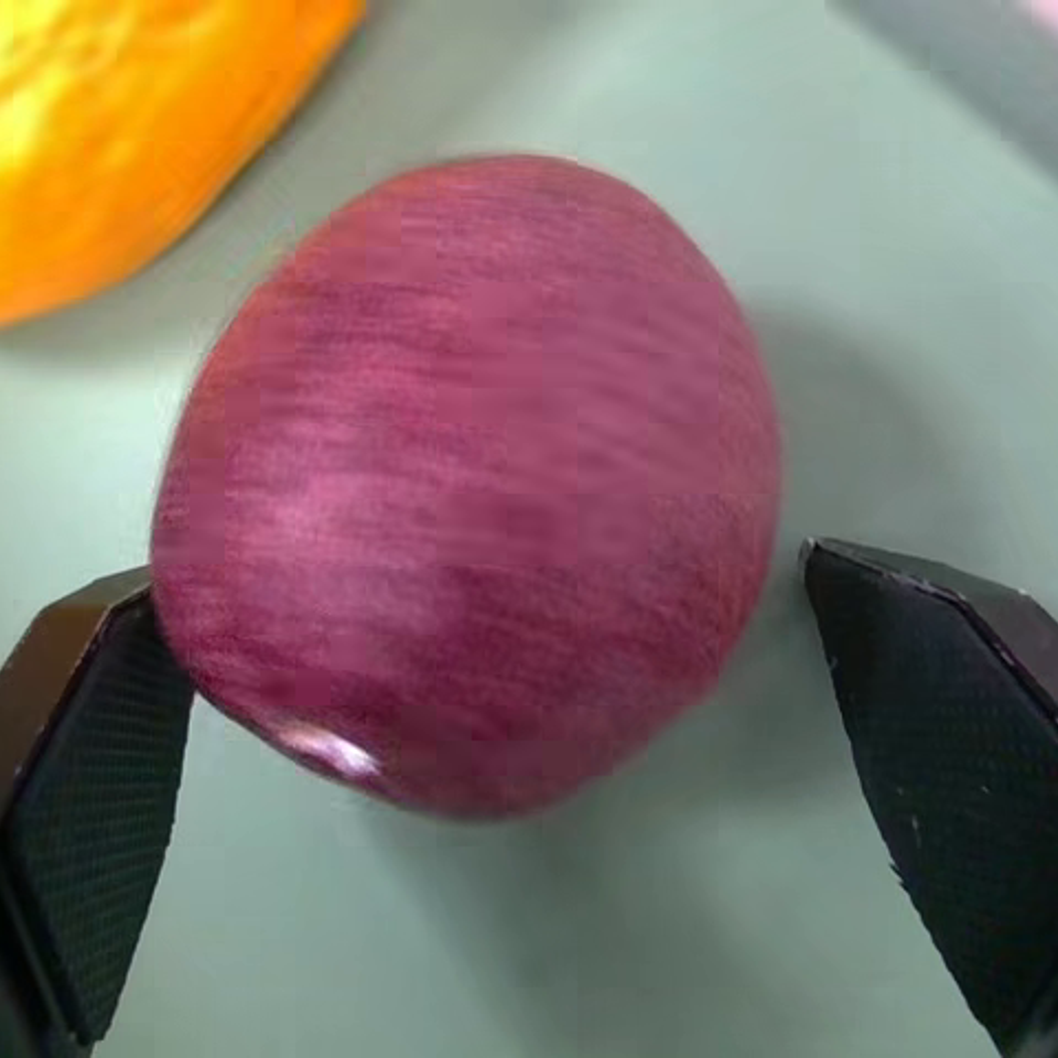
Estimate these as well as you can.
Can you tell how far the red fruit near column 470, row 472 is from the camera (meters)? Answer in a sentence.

In this image, the depth of the red fruit near column 470, row 472 is roughly 0.063 meters.

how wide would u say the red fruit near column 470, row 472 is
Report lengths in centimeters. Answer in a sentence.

The estimated width of the red fruit near column 470, row 472 is 5.3 centimeters.

